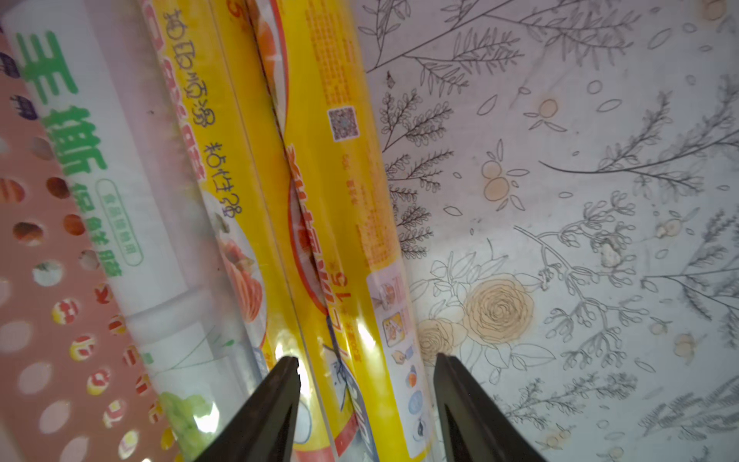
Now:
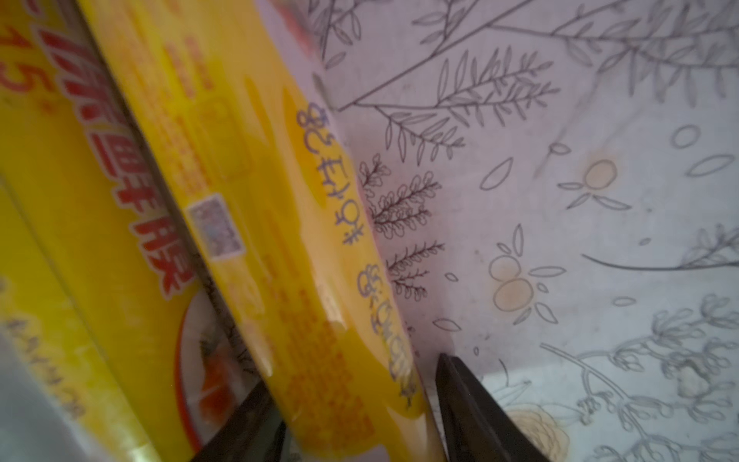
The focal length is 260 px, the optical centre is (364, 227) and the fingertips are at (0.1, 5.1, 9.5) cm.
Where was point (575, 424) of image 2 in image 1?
[537, 290]
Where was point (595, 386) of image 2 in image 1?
[549, 259]
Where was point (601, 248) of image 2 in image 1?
[550, 157]
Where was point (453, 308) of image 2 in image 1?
[457, 198]
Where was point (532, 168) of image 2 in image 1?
[508, 102]
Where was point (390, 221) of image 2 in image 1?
[420, 134]
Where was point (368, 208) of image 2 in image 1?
[406, 124]
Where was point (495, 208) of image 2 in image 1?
[486, 127]
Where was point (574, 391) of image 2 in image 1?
[536, 263]
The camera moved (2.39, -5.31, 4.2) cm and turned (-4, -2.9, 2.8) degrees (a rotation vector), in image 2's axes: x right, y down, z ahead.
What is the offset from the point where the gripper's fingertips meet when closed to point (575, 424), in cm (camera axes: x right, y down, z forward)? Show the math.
In image 1: (537, 290)
Lens distortion: small
With the camera's turn undone = (537, 290) rotated by (4, 2.9, -2.8) degrees = (557, 264)
Disparity in y = 264 - 424 = -160 px
Pixels from centre = 264 - 227 = 37 px
Depth = (focal length * move down - pixels from centre * move ahead) / disparity = (260 * (-5.31) - 37 * 4.2) / (-160) = (-1380.6 - 155.4) / (-160) = -1536 / (-160) = 9.6 cm
Right of the camera ~ 7.9 cm
Down from the camera ~ 6.9 cm
From the fingertips = (right, down, depth) - fingertips = (7.9, 6.9, 9.6) - (0.1, 5.1, 9.5) = (7.8, 1.8, 0.1) cm
If I closed now, would that point be between the fingertips? no
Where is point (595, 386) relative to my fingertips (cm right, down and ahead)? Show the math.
In image 1: (549, 259)
Lens distortion: small
With the camera's turn undone = (549, 259) rotated by (4, 2.9, -2.8) degrees = (570, 232)
Disparity in y = 232 - 386 = -154 px
Pixels from centre = 232 - 227 = 5 px
Depth = (focal length * move down - pixels from centre * move ahead) / disparity = (260 * (-5.31) - 5 * 4.2) / (-154) = (-1380.6 - 21) / (-154) = -1401.6 / (-154) = 9.1 cm
Right of the camera ~ 8.1 cm
Down from the camera ~ 5.2 cm
From the fingertips = (right, down, depth) - fingertips = (8.1, 5.2, 9.1) - (0.1, 5.1, 9.5) = (8.0, 0.1, -0.4) cm
If I closed now, would that point be between the fingertips? no
